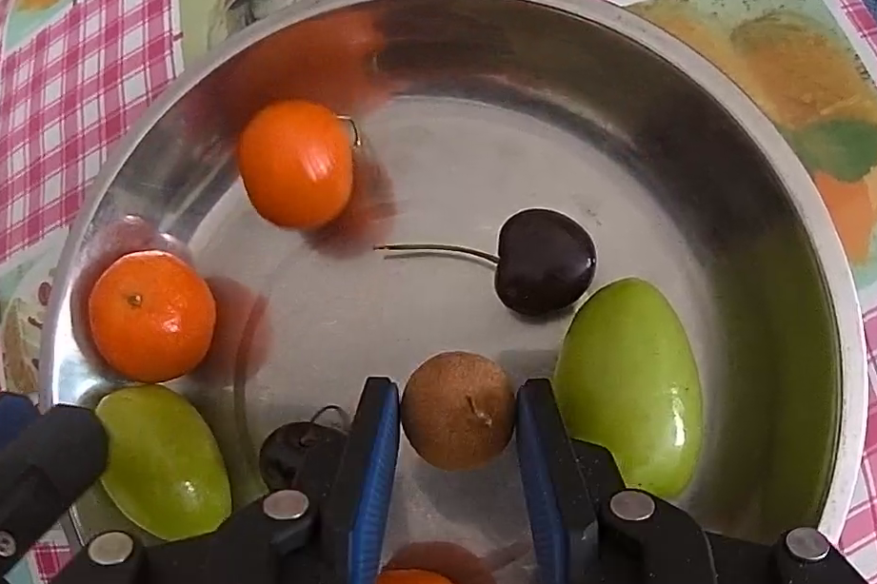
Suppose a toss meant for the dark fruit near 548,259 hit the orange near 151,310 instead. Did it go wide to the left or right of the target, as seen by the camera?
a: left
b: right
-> a: left
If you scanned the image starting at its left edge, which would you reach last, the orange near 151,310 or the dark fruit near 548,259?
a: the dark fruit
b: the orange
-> a: the dark fruit
